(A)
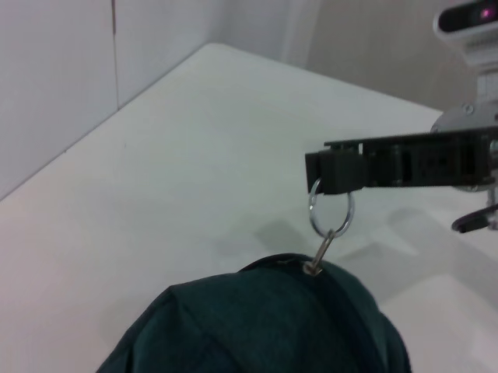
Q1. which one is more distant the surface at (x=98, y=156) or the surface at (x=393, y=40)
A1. the surface at (x=393, y=40)

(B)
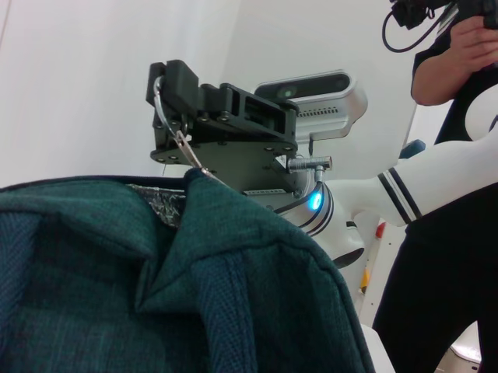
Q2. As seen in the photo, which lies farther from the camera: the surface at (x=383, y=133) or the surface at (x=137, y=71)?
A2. the surface at (x=383, y=133)

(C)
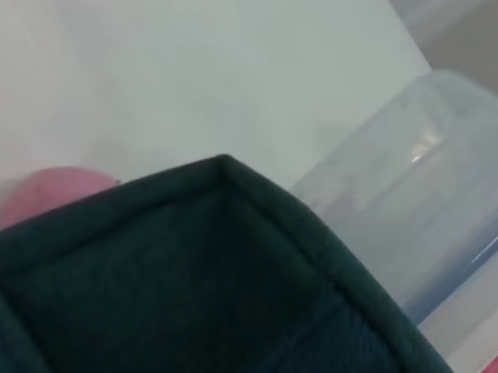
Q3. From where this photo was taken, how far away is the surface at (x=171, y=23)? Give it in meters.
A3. 0.566 m

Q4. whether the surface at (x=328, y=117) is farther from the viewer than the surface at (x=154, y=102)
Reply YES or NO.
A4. YES

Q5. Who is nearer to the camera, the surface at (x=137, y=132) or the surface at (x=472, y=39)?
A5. the surface at (x=137, y=132)

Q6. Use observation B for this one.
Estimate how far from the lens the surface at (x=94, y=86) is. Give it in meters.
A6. 0.714 m

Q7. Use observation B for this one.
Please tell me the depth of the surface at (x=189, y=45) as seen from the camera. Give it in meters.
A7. 1.019 m

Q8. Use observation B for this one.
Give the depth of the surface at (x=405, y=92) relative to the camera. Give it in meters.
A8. 1.337 m

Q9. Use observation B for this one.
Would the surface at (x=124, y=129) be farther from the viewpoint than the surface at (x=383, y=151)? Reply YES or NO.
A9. NO

